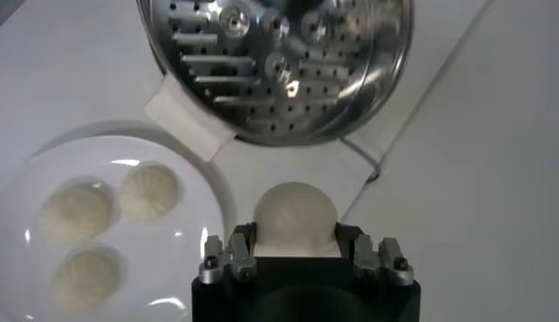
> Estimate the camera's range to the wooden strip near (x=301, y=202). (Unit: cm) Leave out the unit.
Not visible
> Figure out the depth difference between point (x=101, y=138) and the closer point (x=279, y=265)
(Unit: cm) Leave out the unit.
25.6
